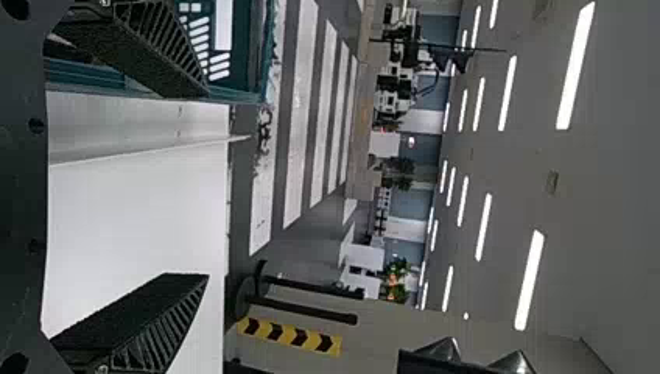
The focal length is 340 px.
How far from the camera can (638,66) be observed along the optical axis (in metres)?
2.548

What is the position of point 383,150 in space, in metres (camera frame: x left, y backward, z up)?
(-1.403, -8.872, 0.919)

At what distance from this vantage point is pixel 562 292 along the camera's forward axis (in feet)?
10.262

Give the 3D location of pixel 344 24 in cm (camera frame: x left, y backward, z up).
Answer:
(-20.7, -476.1, 228.4)

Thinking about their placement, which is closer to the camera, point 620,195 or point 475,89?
point 620,195

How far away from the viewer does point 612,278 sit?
8.169ft

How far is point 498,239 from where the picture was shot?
526.9 cm

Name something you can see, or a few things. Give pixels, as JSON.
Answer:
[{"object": "crate", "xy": [268, 63]}]

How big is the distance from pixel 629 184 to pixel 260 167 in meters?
2.738

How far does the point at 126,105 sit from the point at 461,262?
799.0 centimetres

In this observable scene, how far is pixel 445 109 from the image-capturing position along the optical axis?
46.617 ft

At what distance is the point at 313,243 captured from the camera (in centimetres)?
472.5

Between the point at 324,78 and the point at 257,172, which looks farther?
the point at 324,78

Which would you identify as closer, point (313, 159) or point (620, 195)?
point (620, 195)

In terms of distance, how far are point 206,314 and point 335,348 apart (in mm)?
2038

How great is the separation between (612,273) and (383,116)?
809.6cm

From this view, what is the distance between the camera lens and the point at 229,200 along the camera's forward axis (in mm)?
2207

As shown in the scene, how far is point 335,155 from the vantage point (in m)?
5.320
